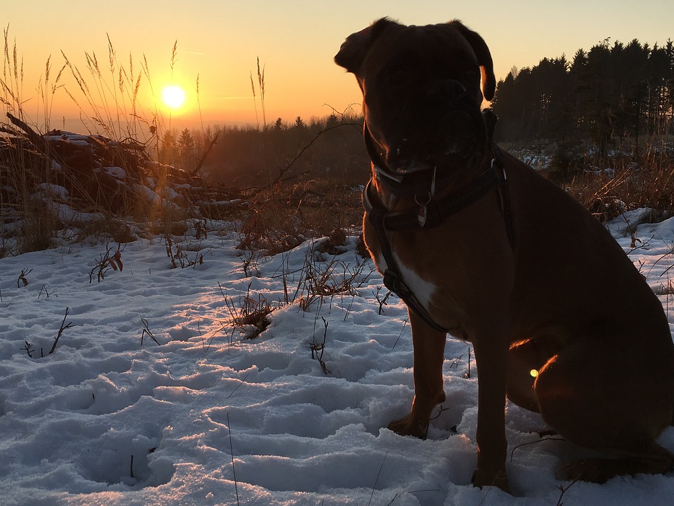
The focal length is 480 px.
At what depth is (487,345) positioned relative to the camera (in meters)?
1.84

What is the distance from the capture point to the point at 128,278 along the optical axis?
503cm

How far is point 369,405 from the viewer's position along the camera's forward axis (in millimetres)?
2418

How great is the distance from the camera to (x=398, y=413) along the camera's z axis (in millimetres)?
2422

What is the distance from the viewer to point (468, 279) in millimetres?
1819

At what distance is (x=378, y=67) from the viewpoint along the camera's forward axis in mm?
2087

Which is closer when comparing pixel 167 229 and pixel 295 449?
pixel 295 449

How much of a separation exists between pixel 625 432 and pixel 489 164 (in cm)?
117

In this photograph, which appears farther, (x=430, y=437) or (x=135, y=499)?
(x=430, y=437)

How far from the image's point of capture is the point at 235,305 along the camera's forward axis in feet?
13.4

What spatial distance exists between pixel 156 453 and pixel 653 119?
31.3ft

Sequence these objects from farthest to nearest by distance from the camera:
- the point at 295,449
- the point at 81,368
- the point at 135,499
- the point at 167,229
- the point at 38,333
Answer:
1. the point at 167,229
2. the point at 38,333
3. the point at 81,368
4. the point at 295,449
5. the point at 135,499

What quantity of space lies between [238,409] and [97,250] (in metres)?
4.77

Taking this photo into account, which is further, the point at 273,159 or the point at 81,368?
the point at 273,159

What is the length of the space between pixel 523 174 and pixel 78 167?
24.1 feet

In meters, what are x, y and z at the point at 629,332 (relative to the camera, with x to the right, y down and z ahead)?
(1.18, 0.32, 1.93)

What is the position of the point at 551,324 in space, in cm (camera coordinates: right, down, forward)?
(93, 31, 209)

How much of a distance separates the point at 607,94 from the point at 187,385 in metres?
53.5

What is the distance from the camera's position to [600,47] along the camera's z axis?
4831cm

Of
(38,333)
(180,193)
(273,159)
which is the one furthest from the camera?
(273,159)

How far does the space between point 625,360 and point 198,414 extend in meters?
1.86

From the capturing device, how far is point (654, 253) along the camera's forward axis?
4991 mm

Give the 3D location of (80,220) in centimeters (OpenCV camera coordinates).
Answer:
(-359, -46, 689)
